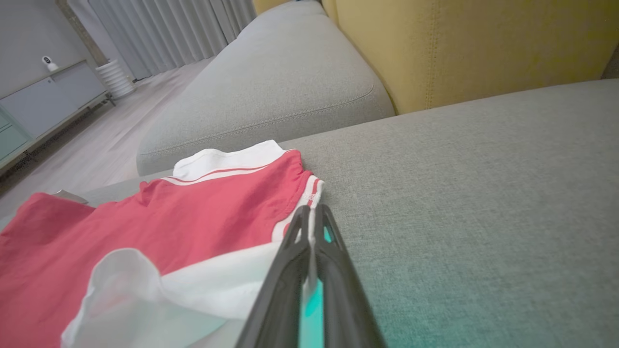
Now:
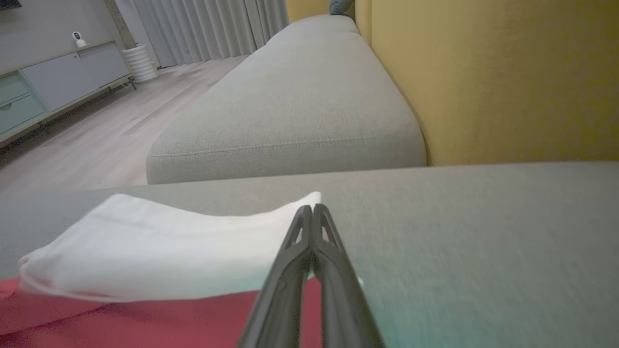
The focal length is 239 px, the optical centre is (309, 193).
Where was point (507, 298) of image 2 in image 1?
[441, 192]
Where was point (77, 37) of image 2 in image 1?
[48, 62]
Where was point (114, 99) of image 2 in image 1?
[95, 118]
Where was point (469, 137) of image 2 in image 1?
[426, 88]
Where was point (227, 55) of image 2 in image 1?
[200, 57]
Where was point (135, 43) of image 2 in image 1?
[107, 59]
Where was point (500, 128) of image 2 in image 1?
[451, 74]
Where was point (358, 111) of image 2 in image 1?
[325, 83]
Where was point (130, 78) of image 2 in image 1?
[108, 95]
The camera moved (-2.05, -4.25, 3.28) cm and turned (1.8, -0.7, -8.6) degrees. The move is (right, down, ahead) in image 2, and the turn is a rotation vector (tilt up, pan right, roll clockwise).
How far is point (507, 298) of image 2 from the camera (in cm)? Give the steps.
Match in image 1: (441, 192)
Lens distortion: small
With the camera's turn undone = (441, 192) rotated by (-1.8, 0.7, 8.6) degrees = (443, 220)
Shift in y = 220 − 298 = -78 px
Pixels from centre = 220 − 193 = 27 px
Depth = (focal length × move down − pixels from centre × move ahead) ÷ shift = (239 × (-4.25) − 27 × 3.28) ÷ (-78) = (-1015.75 − 88.56) ÷ (-78) = -1104.31 ÷ (-78) = 14.2 cm
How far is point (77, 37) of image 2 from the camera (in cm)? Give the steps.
Match in image 1: (48, 62)
Lens distortion: too large to triangulate
Depth by eye ≈ 210.3 cm
